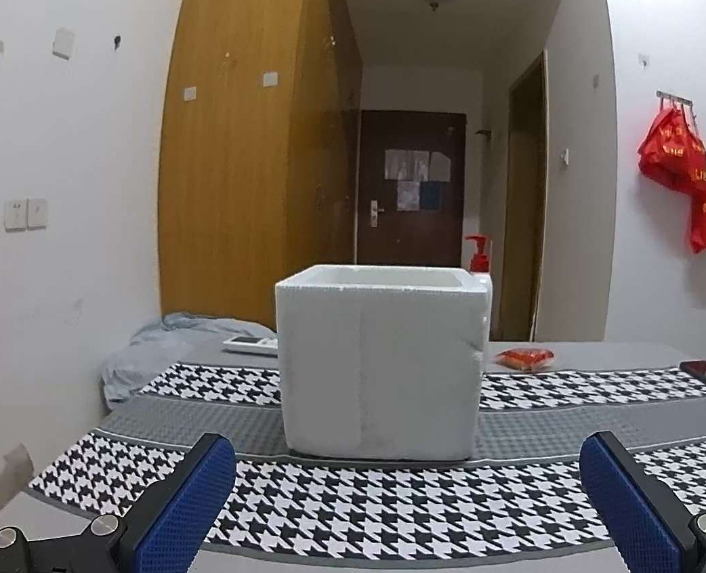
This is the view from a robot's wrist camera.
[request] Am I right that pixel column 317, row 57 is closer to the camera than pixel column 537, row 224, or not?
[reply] yes
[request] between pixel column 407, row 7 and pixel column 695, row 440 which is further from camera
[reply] pixel column 407, row 7
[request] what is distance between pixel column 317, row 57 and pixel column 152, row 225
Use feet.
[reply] 3.6 feet
